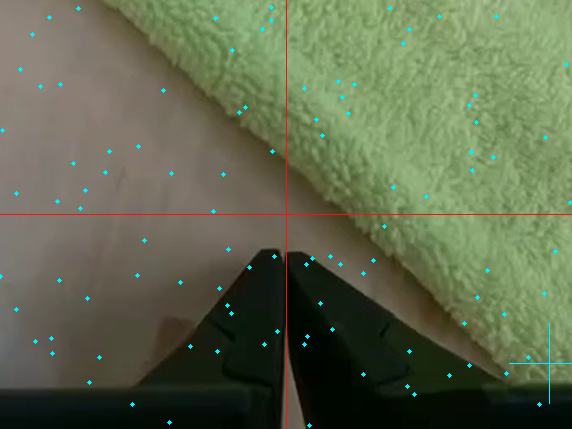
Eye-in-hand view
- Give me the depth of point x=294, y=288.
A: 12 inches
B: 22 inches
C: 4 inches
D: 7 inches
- C: 4 inches
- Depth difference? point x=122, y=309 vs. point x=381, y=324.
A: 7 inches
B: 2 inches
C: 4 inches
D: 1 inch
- D: 1 inch
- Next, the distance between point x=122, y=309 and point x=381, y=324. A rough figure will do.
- 2 inches
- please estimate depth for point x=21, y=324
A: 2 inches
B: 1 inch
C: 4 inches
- C: 4 inches
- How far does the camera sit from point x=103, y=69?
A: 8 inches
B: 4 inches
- B: 4 inches
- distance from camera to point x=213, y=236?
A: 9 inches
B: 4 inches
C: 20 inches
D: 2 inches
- B: 4 inches
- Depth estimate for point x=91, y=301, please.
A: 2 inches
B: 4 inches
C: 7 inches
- B: 4 inches
